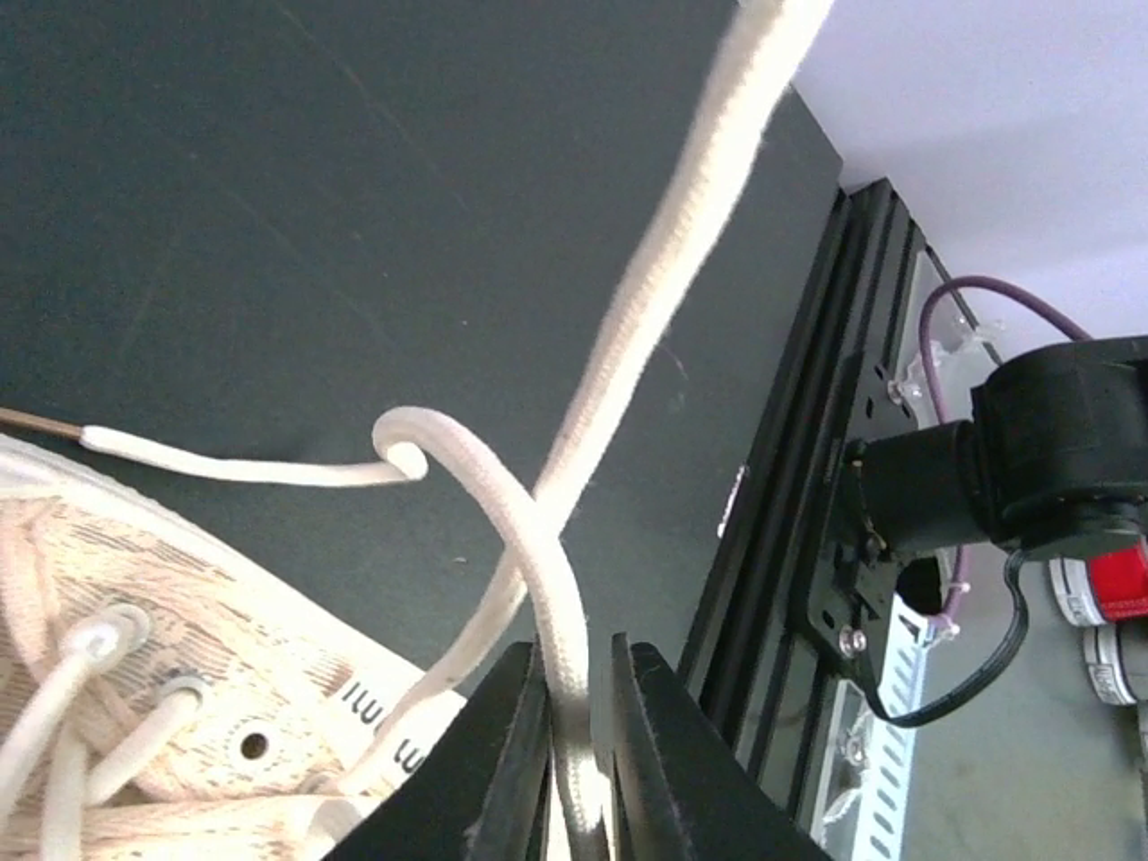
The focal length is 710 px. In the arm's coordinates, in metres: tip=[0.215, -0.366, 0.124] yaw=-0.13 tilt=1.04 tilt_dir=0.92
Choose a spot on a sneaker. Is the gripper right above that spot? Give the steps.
Sneaker: pixel (212, 691)
Where the gripper would land: (373, 694)
Error right in the picture: about -0.029 m
Error up in the picture: about -0.001 m
Picture right, in the arm's axes = (cos(yaw), sin(yaw)) = (cos(-0.13), sin(-0.13)) = (0.992, -0.130)
Picture up, in the arm's axes = (-sin(yaw), cos(yaw)) = (0.130, 0.992)
Move = error right * picture right + error up * picture up = -0.029 * (0.992, -0.130) + (-0.001) * (0.130, 0.992) = (-0.029, 0.003) m
Target = tip + move = (0.215, -0.366) + (-0.029, 0.003) = (0.186, -0.363) m
Distance to move = sqrt((-0.029)^2 + 0.003^2) = 0.029 m
Lined up (within 0.02 m)? 0.029 >= 0.02, so no
